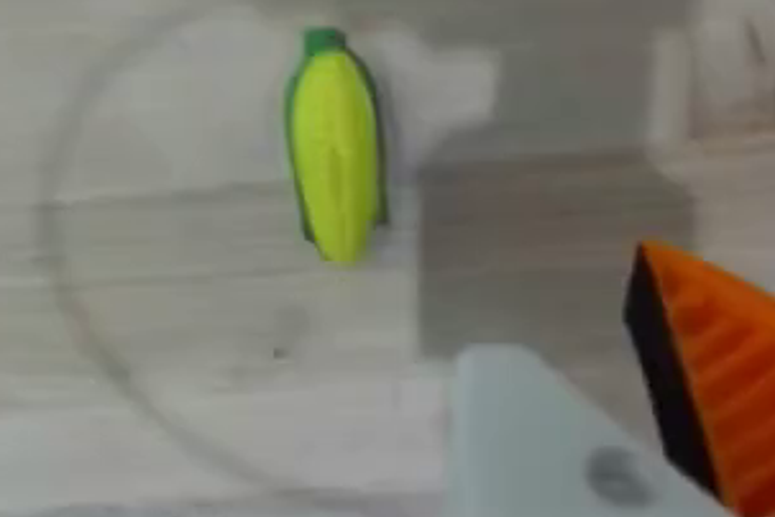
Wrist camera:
The real width of the yellow vegetable at 333,144 is roughly 38 millimetres.
Taking its longest dimension, the yellow vegetable at 333,144 measures about 90 millimetres.
The camera is separated from the yellow vegetable at 333,144 by 353 millimetres.
